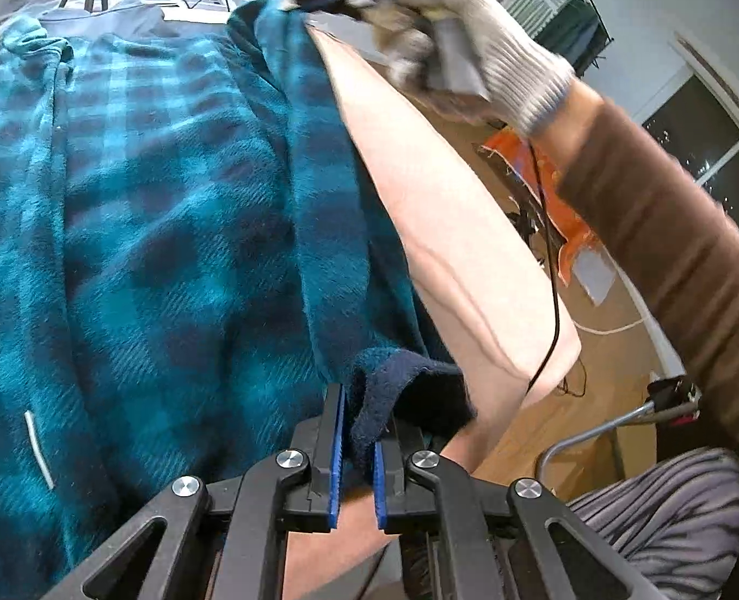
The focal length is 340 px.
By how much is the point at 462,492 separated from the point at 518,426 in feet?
2.886

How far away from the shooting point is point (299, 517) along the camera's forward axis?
6.5cm

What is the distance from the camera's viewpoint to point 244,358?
14.6 cm

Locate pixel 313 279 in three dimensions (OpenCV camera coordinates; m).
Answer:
(-0.029, -0.011, 0.171)

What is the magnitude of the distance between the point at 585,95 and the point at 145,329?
0.243m

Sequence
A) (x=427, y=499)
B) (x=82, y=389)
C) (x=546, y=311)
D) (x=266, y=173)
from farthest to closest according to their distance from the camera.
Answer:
1. (x=546, y=311)
2. (x=266, y=173)
3. (x=82, y=389)
4. (x=427, y=499)

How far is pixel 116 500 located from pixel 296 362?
4.18 inches

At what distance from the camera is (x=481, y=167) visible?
1753mm

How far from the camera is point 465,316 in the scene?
27.6 cm

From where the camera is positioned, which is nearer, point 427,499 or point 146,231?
point 427,499

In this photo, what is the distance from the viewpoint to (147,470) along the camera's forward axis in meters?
0.098

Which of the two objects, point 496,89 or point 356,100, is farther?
point 356,100

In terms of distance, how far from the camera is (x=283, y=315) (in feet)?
0.549

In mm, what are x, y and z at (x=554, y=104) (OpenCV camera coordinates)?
(94, -100, 129)

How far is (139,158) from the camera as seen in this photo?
0.560ft

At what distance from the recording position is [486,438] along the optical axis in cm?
22.4

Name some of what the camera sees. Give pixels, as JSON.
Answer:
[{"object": "beige bed cover", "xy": [440, 194]}]

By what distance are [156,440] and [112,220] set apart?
0.121m
